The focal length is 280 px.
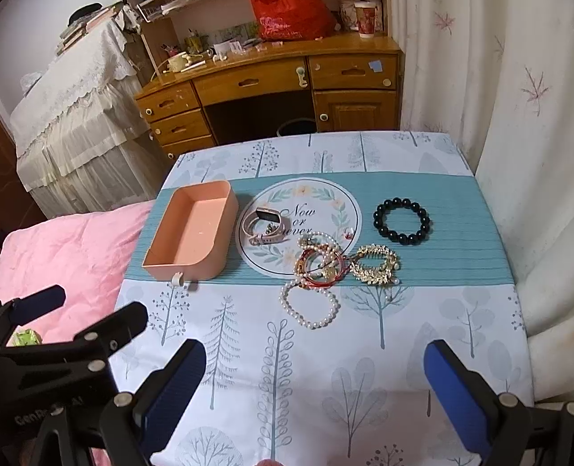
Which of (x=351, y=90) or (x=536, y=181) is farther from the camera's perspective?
(x=351, y=90)

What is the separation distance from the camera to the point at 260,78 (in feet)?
3.195

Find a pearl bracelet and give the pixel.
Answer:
(310, 305)

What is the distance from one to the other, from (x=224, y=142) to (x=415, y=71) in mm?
963

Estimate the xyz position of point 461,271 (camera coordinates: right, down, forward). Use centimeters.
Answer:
(24.5, 4.9, 32.4)

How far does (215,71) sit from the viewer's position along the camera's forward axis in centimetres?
96.0

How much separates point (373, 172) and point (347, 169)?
1.87 inches

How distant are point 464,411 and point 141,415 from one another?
0.105 metres

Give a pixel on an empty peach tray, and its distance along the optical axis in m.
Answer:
[206,263], 0.382 m

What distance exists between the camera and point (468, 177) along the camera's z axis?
0.425 metres

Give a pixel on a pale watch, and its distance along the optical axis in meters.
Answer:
[264, 227], 0.445 meters

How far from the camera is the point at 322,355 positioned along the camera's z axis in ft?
0.996

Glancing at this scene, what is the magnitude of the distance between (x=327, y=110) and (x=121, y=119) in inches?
39.95

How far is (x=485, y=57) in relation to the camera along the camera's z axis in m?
0.329

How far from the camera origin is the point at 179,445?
26.0cm

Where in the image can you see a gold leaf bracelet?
(377, 263)

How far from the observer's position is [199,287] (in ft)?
1.323

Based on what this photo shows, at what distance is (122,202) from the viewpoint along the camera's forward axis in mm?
1529

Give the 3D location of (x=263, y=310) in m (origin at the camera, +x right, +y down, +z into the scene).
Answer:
(-0.032, 0.104, 0.357)

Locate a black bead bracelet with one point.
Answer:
(403, 219)

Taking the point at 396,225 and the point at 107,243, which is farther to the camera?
the point at 107,243

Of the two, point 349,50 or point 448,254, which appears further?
point 349,50
